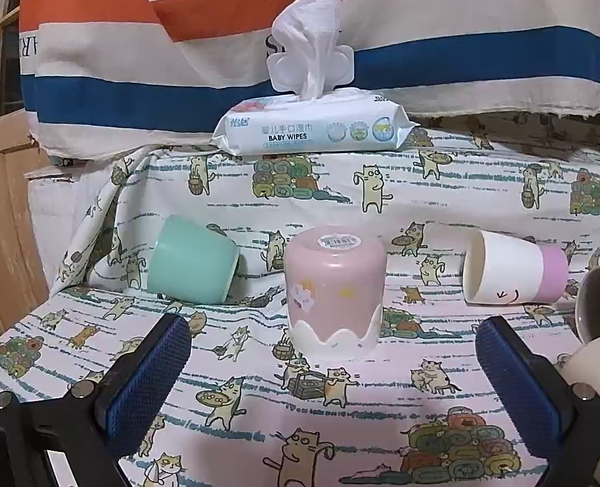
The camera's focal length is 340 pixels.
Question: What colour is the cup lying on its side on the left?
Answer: Mint green

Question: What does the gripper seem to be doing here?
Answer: It seems to be reaching toward the upside-down cup in the middle, perhaps to pick it up.

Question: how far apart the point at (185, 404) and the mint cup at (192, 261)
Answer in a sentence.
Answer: Measured point to point, the point at (185, 404) and the mint cup at (192, 261) are 15.9 cm apart.

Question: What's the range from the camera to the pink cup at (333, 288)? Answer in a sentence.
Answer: From where the picture was taken, the pink cup at (333, 288) is about 23.9 cm away.

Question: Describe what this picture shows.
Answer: A two-fingered gripper faces several cups lying or standing upside down on a cat-patterned cloth, with an open pack of baby wipes behind them.

